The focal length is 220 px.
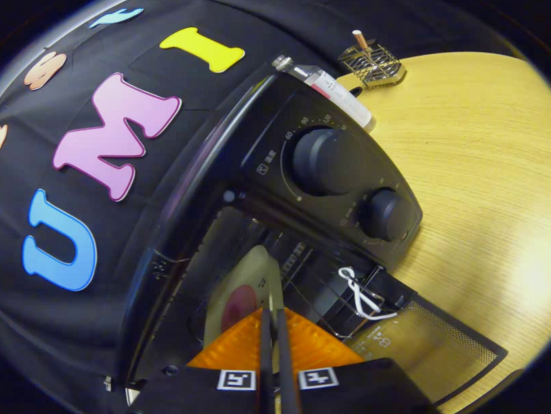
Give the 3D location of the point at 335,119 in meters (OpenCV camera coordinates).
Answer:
(0.031, -0.053, 0.105)

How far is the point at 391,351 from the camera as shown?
0.123 metres

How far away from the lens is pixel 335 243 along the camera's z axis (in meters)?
0.129

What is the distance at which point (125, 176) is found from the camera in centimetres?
52.3

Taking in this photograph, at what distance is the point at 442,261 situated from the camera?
0.479 ft

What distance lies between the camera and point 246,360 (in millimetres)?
74

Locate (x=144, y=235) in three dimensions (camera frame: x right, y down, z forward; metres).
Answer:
(-0.379, 0.090, 0.561)

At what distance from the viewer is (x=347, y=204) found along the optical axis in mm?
120

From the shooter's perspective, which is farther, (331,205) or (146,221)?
(146,221)

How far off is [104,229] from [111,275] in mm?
170

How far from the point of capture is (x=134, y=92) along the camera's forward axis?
48.4 cm

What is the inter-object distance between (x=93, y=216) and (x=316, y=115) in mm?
681

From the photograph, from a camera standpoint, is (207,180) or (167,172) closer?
(207,180)

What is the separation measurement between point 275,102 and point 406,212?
10.8 cm

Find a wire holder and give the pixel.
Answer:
(372, 64)

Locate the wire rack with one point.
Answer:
[317,288]

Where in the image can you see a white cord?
(359, 296)

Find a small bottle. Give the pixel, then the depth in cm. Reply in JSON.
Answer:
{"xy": [331, 91], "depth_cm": 27.9}

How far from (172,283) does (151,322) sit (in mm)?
37

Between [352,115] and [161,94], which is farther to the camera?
[161,94]

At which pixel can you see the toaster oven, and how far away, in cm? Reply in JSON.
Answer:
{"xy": [263, 193], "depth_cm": 9.9}

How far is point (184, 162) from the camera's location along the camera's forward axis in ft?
1.909
